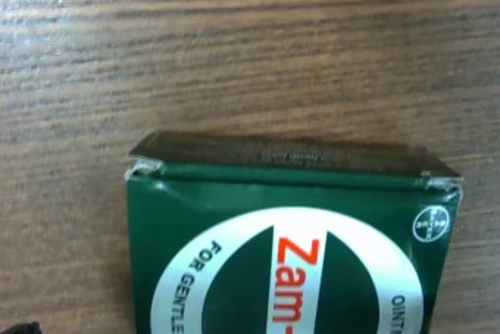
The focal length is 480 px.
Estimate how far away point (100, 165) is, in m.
0.11
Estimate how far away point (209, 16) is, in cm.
10.0
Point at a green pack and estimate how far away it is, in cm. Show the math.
Pixel: (291, 231)
Endpoints: (133, 278), (436, 284)
Apparent span = √((436 − 133)² + (284 − 278)²) = 303 px
Actual span ≈ 5.9 cm
Distance = focal length × actual span / apparent span = 480 × 5.9 / 303 = 9.3 cm
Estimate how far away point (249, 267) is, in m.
0.09
